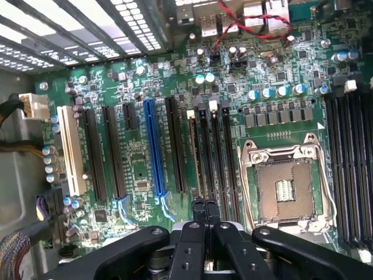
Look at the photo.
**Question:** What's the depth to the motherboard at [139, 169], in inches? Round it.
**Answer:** approx. 9 in

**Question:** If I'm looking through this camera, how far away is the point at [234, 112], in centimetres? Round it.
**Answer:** approx. 21 cm

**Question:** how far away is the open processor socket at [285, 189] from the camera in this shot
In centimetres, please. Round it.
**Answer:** approx. 21 cm

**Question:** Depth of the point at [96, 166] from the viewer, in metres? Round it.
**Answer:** approx. 0.22 m

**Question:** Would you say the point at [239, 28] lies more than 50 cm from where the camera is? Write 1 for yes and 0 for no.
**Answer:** 0

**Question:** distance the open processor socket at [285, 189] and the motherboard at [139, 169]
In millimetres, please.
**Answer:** approx. 141 mm

